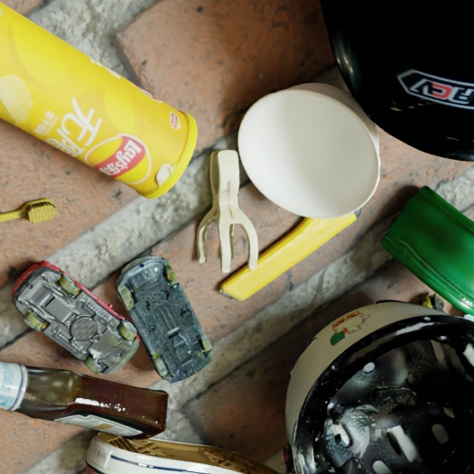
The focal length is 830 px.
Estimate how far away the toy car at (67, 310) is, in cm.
68.7
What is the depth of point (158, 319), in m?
0.71
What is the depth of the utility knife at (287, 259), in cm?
74.8
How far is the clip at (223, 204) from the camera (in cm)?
68.5
